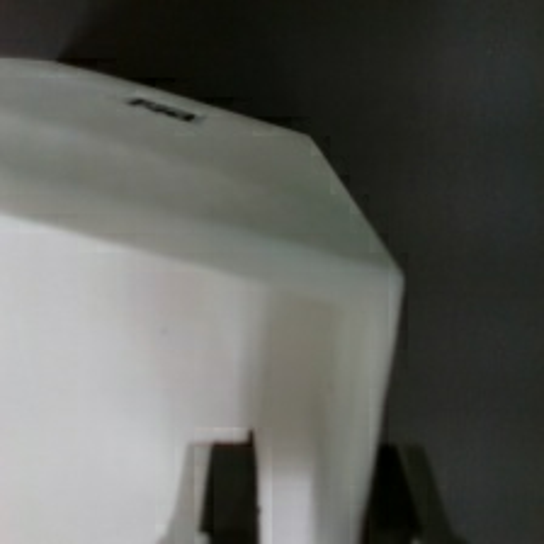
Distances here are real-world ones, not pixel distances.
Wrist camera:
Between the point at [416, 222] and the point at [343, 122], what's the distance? 1.8 in
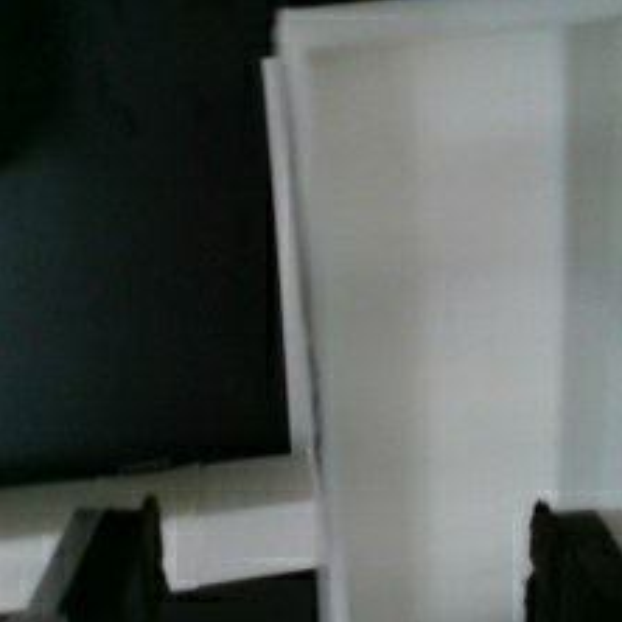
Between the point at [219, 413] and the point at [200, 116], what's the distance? 3.2 in
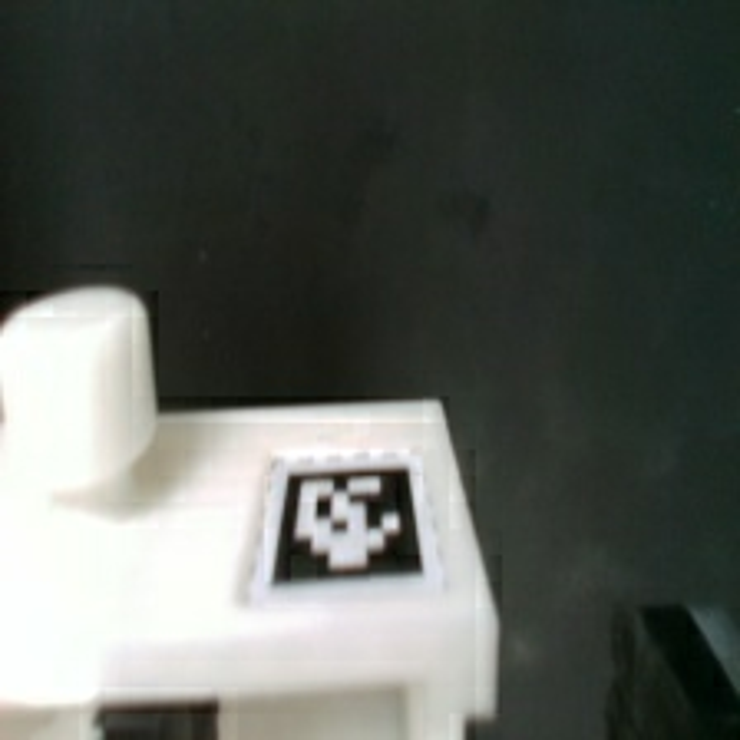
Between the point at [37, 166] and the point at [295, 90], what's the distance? 2.7 in
